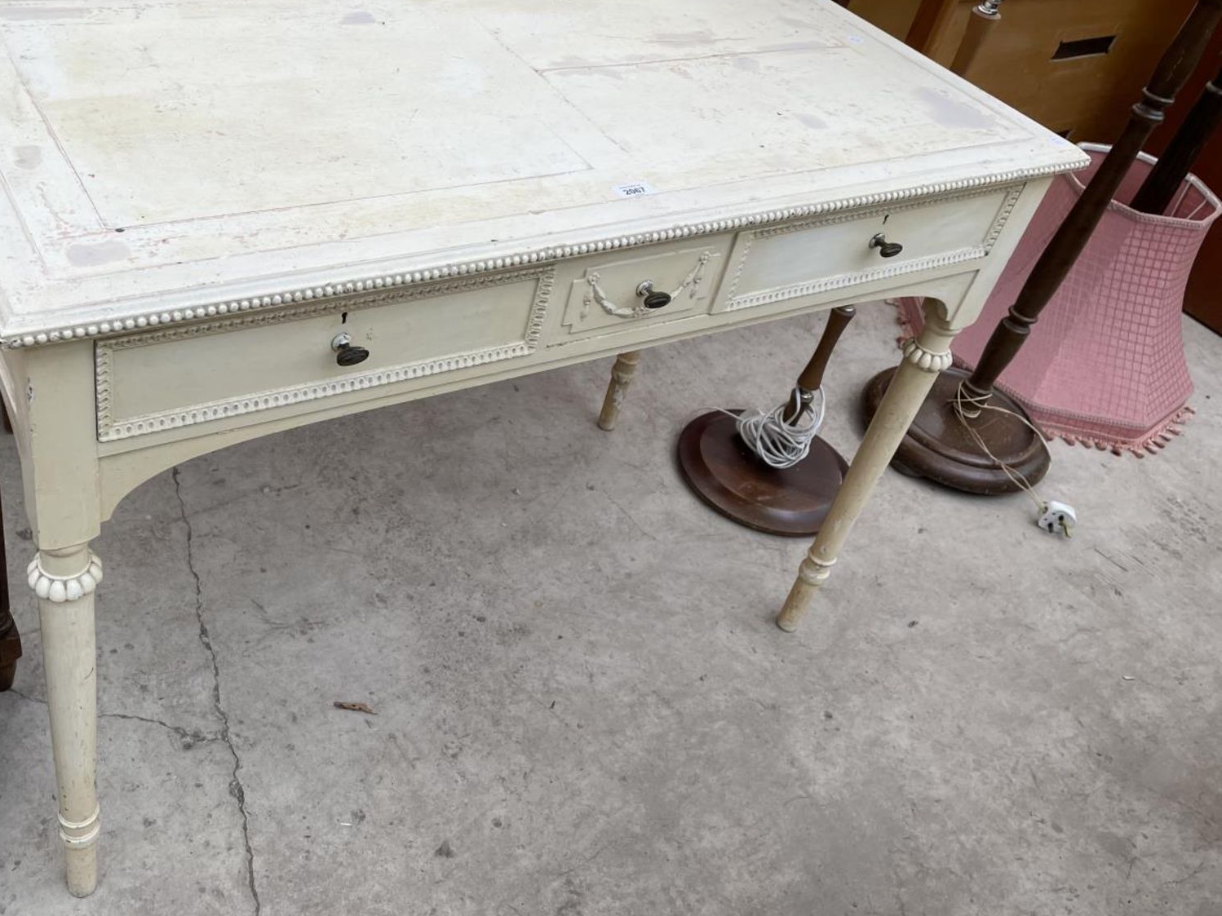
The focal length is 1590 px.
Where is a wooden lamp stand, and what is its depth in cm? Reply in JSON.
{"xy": [759, 479], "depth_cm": 251.7}
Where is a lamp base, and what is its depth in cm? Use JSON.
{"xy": [959, 444], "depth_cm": 265.5}
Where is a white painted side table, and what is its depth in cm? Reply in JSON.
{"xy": [400, 189], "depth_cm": 152.8}
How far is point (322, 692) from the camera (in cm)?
208.8
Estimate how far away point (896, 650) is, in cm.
229.6
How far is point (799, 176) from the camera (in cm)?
166.6
